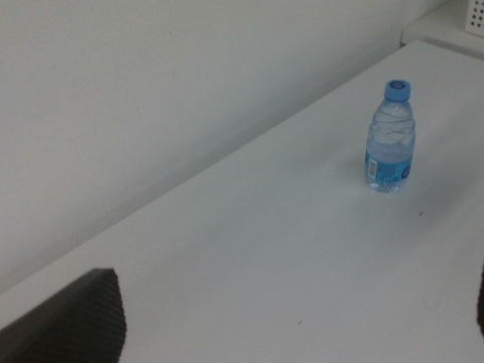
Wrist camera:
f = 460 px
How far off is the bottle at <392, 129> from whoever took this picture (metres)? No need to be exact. 0.60
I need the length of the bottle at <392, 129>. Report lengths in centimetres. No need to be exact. 16
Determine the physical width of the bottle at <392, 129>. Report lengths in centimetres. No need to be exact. 6
